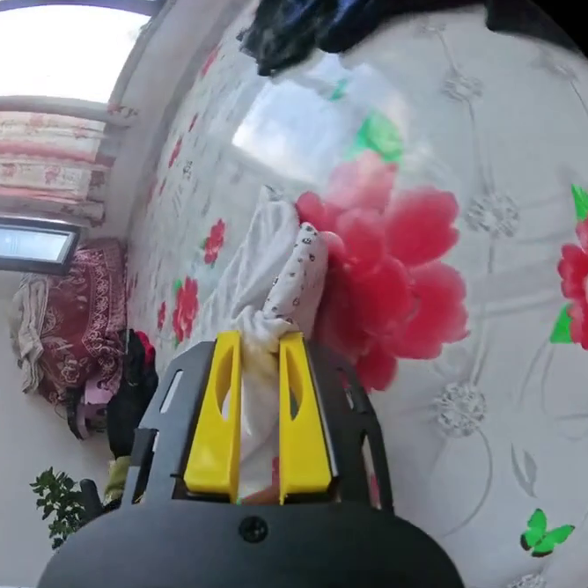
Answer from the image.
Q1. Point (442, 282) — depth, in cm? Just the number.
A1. 14.2

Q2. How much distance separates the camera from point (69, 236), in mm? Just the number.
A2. 1220

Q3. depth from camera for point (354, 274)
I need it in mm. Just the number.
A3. 190

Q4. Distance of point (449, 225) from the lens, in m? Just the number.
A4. 0.143

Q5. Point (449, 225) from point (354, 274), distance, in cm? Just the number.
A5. 7.7

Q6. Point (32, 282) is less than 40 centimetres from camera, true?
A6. no

